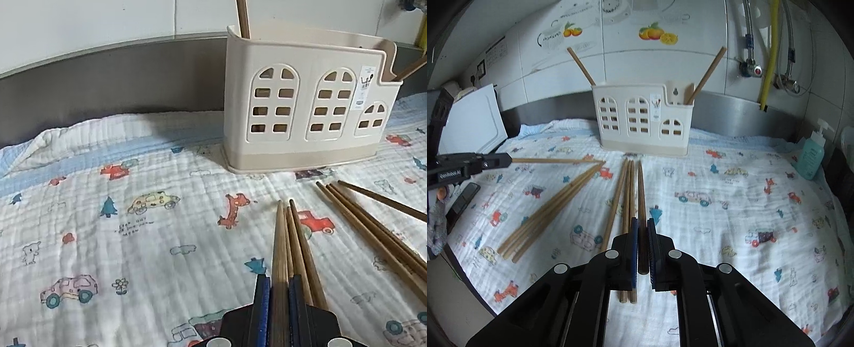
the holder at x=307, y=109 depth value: 292 mm
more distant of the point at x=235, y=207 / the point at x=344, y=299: The point at x=235, y=207
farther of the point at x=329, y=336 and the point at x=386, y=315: The point at x=386, y=315
